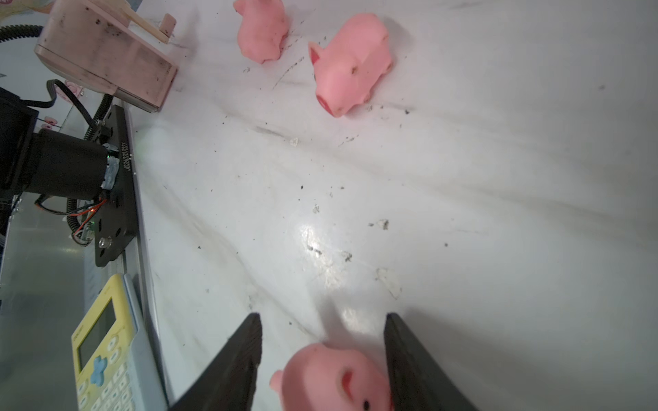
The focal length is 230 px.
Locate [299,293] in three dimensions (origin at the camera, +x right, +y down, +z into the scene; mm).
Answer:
(-12, 51, 126)

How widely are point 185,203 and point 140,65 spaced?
14.4cm

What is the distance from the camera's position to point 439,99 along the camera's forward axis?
0.108 m

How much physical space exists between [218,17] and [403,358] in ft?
0.969

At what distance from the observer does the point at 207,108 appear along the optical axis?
0.208m

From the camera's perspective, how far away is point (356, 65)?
10.4 centimetres

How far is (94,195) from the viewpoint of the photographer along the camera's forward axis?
258mm

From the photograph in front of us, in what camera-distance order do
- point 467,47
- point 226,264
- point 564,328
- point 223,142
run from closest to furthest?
point 564,328 → point 467,47 → point 226,264 → point 223,142

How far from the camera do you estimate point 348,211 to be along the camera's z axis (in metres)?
0.120

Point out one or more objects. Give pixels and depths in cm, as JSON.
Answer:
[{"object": "bright glare", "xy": [317, 233], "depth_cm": 12.7}]

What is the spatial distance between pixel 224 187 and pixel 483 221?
16.1 centimetres

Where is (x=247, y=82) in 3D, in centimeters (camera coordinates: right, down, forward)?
(-5.8, -8.4, 18.5)

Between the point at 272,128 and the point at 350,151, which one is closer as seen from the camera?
the point at 350,151

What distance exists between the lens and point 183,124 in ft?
0.739

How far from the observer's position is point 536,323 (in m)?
0.078

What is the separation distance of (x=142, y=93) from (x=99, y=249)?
0.539 feet

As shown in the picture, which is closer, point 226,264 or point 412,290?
point 412,290

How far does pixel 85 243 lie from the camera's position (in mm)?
283
